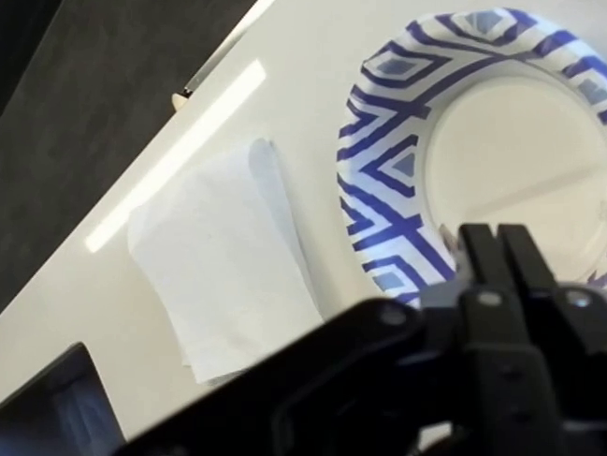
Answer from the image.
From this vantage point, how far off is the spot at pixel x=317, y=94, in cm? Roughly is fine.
37
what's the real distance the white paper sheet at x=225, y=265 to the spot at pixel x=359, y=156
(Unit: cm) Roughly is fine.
17
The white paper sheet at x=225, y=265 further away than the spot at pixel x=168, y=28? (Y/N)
N
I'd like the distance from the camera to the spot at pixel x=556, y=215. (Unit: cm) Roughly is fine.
28
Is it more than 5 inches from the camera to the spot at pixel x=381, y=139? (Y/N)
Y
